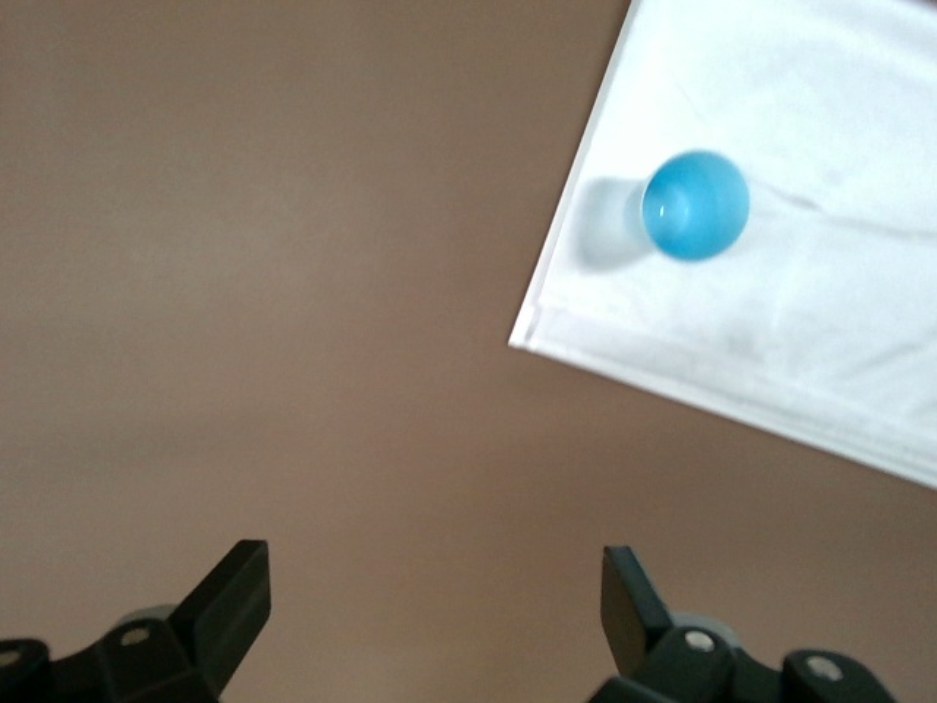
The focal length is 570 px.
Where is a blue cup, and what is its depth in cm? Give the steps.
Location: (694, 201)
Edges: (645, 230), (745, 180)
Apparent size = sqrt((745 - 645)^2 + (230 - 180)^2) = 112 px
Physical size: about 7.7 cm
Distance = focal length * physical size / apparent size = 570 * 7.7 / 112 = 39.2 cm
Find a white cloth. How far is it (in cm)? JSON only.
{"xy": [798, 336], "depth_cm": 48.8}
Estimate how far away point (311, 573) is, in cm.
53.3
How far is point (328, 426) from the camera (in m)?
0.505
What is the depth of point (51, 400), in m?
0.500
